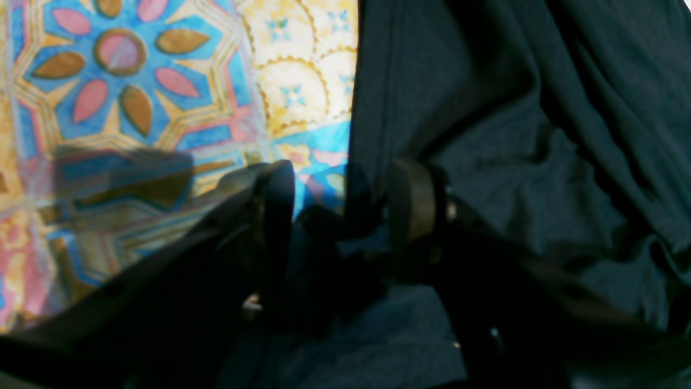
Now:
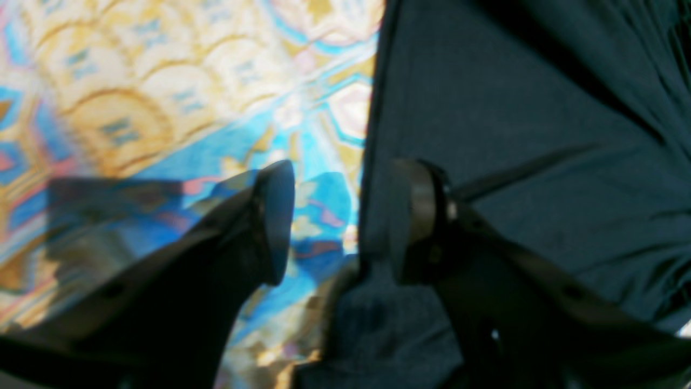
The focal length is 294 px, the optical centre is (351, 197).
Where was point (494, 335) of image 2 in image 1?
on the gripper
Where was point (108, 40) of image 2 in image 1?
[310, 18]
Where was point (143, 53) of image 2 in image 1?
[332, 36]
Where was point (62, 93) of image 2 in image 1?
[262, 50]
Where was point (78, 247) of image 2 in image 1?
[231, 184]
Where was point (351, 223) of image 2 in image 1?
hidden
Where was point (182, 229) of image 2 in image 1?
[315, 195]
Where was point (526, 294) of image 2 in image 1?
on the gripper
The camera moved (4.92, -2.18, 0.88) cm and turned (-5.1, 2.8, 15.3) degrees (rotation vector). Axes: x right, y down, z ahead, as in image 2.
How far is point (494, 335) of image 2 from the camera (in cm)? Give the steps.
Same point in image 1: it moves with the camera, so can't triangulate
Depth ≈ 7.1 cm
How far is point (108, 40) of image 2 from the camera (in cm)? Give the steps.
Same point in image 1: (310, 18)
Lens distortion: small
Corrected for the turn = (310, 18) rotated by (5.1, -2.8, -15.3) degrees = (240, -1)
Parallax in x = 240 - 108 = 132 px
Pixels from centre = 240 - 351 = -111 px
Depth = (focal length × move right - pixels from centre × move ahead) / parallax = (294 × 4.92 - (-111) × 0.88) / 132 = (1446.48 - (-97.68)) / 132 = 1544.16 / 132 = 11.7 cm
